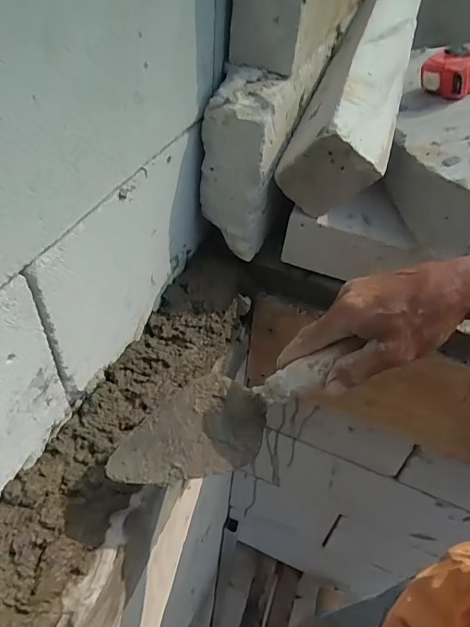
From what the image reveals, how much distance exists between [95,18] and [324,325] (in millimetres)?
260

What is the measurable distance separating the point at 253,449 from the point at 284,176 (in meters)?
0.304

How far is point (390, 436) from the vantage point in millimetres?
756

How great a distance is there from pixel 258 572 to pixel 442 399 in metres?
1.014

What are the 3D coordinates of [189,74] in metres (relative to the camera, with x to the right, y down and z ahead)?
(-0.044, -0.235, 0.459)

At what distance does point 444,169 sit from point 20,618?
54.3cm

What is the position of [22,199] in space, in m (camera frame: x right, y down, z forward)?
(-0.135, -0.072, 0.297)

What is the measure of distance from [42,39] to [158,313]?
0.325 m

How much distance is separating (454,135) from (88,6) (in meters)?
0.420

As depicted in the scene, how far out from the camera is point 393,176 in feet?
1.601

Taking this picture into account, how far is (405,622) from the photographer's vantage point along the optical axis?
418 mm

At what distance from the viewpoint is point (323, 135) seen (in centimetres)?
47.3

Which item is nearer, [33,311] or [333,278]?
[33,311]

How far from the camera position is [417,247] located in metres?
0.543

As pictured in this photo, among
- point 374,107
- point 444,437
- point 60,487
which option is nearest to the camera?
point 60,487

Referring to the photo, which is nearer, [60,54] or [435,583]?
[60,54]

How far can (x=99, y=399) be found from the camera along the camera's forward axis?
1.466ft

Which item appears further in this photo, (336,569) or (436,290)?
(336,569)

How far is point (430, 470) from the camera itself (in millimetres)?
772

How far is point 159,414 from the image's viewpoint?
380 millimetres

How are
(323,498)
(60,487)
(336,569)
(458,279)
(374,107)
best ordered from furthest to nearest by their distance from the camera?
(336,569) > (323,498) > (374,107) > (60,487) > (458,279)

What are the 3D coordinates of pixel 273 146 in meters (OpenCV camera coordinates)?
(0.044, -0.191, 0.534)

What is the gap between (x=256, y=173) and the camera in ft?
1.676
